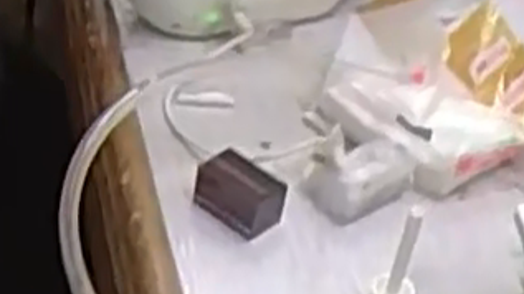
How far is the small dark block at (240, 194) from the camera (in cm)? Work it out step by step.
Endpoints: (198, 166), (279, 221)
True span ~ 4.7 cm
Span in pixels = sqrt((279 - 198)**2 + (221 - 166)**2) = 98 px
Focal length ~ 1120 px
Distance from the camera = focal length * true span / span in pixels = 1120 * 4.7 / 98 = 53.7 cm
